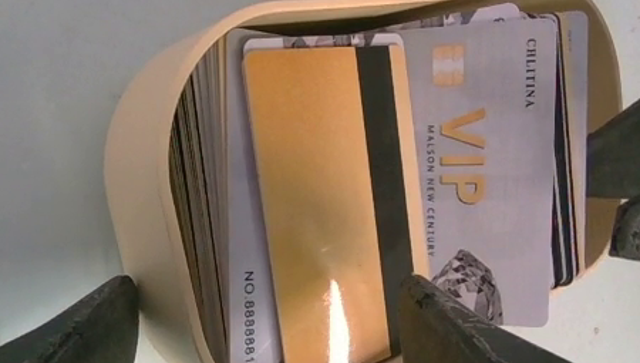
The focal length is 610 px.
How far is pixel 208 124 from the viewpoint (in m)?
0.140

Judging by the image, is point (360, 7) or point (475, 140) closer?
point (360, 7)

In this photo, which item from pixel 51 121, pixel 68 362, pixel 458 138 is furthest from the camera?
pixel 458 138

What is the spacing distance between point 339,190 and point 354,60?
34 mm

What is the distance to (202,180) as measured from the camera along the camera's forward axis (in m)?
0.140

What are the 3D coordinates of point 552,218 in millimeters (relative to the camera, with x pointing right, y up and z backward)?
(68, -11, -186)

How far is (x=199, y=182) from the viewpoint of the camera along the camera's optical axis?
14.0 cm

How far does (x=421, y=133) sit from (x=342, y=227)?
4.0 cm

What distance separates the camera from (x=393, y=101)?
0.566ft

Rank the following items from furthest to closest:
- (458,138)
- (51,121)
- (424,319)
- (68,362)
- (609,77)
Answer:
(609,77), (458,138), (51,121), (424,319), (68,362)

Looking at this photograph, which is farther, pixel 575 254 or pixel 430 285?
pixel 575 254

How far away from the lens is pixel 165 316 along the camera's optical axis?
0.445ft

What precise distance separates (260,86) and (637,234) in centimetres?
9.6

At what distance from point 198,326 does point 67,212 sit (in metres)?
0.051

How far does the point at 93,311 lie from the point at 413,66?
0.111 metres

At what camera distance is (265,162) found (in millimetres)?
146

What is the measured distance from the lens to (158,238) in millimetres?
127

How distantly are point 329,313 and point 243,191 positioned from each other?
40 millimetres

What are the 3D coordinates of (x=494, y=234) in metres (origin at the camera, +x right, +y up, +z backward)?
(0.051, -0.016, -0.184)

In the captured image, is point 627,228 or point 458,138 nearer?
point 627,228

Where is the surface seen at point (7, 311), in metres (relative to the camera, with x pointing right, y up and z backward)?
(-0.076, -0.031, -0.140)

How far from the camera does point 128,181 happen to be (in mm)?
138

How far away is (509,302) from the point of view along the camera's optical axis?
18.5cm
